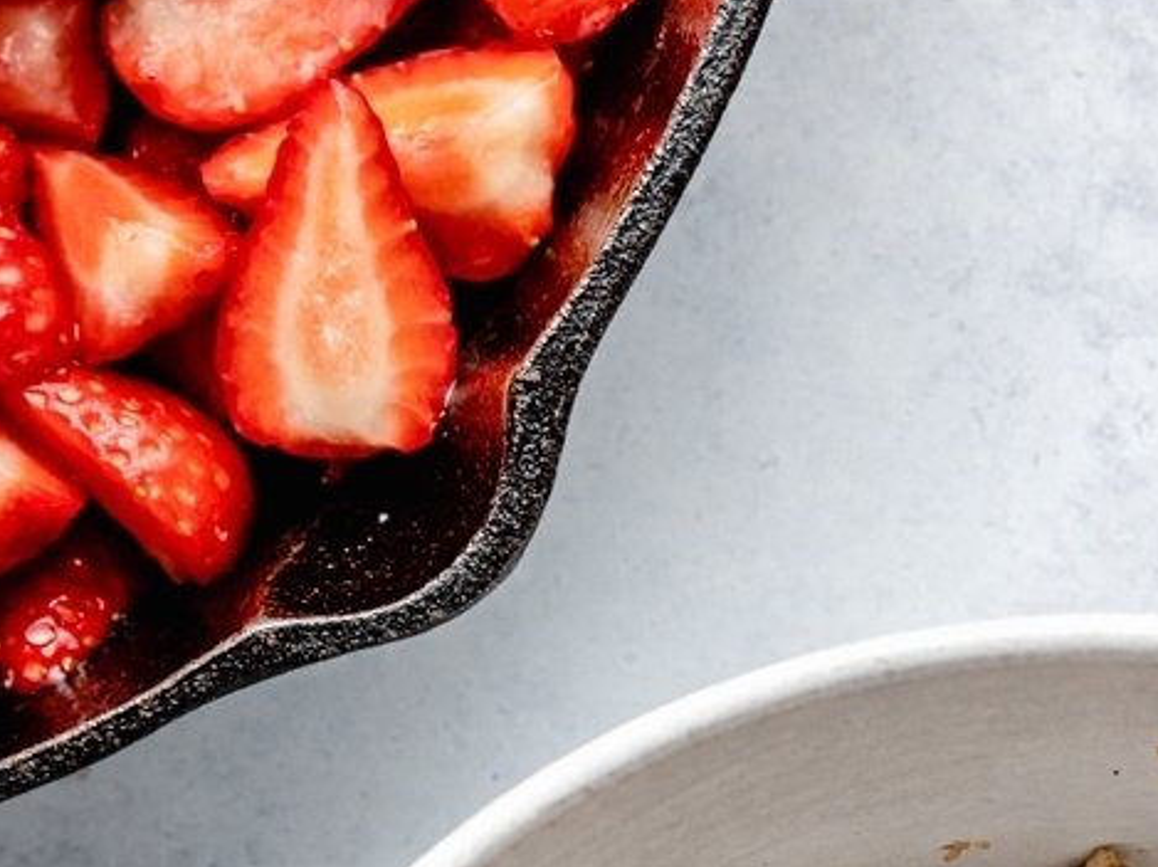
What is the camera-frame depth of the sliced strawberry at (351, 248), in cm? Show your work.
Opposite edges: (363, 97), (247, 442)
Real size across the line of sight ≈ 4.1 cm
Size in the image = √((363 - 247)² + (442 - 97)²) = 364 px
Focal length ≈ 7710 px
Depth = focal length × real size / size in the image = 7710 × 4.1 / 364 = 86.8 cm
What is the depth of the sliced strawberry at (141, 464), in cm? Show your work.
Opposite edges: (37, 379), (229, 572)
Real size across the line of sight ≈ 3.0 cm
Size in the image = √((229 - 37)² + (572 - 379)²) = 272 px
Depth = focal length × real size / size in the image = 7710 × 3.0 / 272 = 85.0 cm
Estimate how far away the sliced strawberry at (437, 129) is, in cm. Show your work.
Opposite edges: (204, 164), (565, 164)
Real size across the line of sight ≈ 4.0 cm
Size in the image = 565 - 204 = 361 px
Depth = focal length × real size / size in the image = 7710 × 4.0 / 361 = 85.4 cm
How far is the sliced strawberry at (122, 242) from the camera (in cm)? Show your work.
Opposite edges: (107, 157), (107, 363)
Real size across the line of sight ≈ 2.3 cm
Size in the image = 363 - 157 = 206 px
Depth = focal length × real size / size in the image = 7710 × 2.3 / 206 = 86.1 cm
